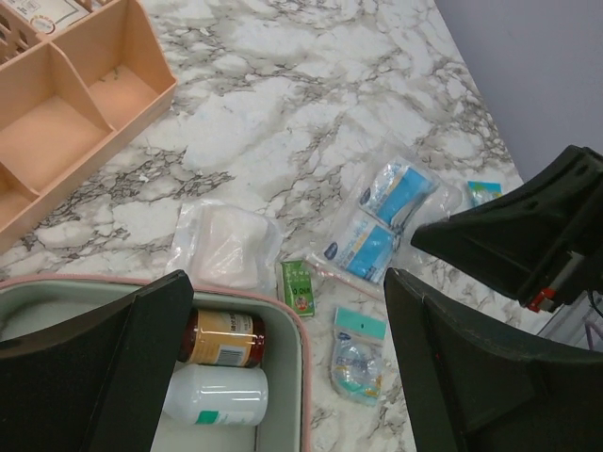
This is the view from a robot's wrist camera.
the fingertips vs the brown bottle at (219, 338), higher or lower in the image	higher
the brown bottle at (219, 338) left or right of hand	left
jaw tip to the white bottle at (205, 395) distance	18.2 centimeters
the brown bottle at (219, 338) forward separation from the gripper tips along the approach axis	4.2 centimeters
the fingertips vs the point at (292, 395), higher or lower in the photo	higher
